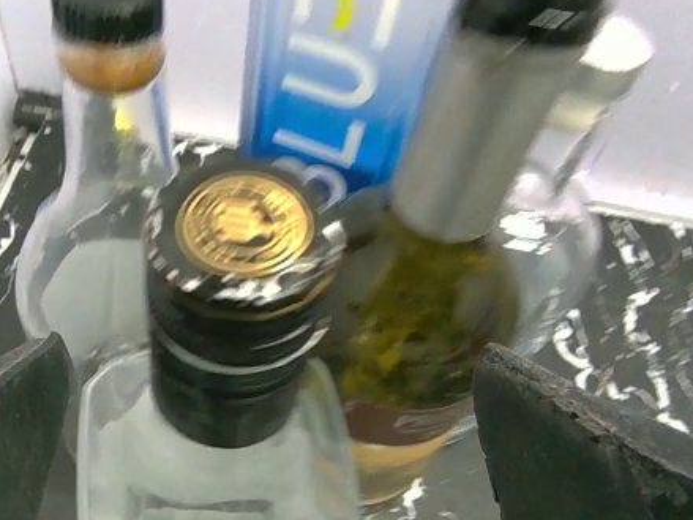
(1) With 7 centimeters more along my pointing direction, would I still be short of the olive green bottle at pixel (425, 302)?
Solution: Nope
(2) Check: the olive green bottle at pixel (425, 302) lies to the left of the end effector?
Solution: Nope
